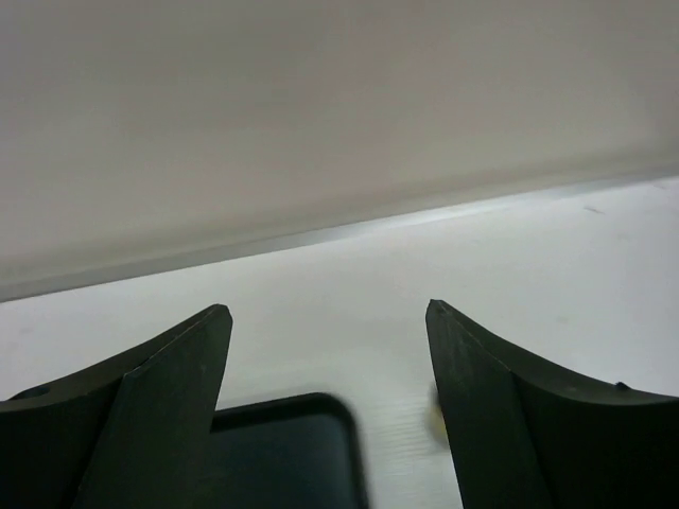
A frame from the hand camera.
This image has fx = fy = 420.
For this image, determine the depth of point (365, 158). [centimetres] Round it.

41 cm

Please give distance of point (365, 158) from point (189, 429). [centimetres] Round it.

34 cm

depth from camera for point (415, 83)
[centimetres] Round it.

33 cm

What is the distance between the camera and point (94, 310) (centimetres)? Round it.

51 cm

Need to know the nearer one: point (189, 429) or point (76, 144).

Point (189, 429)

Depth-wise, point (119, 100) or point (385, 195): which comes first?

Point (119, 100)

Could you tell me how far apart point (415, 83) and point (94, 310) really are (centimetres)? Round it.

45 cm

